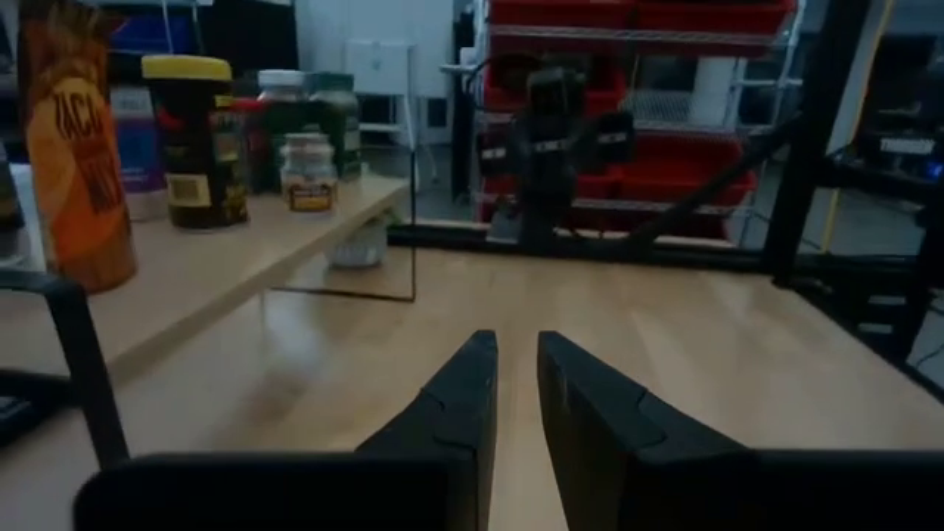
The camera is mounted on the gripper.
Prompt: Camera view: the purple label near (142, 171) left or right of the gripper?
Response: Hmm, left.

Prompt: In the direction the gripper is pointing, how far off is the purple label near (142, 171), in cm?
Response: I'd say 23.0 cm.

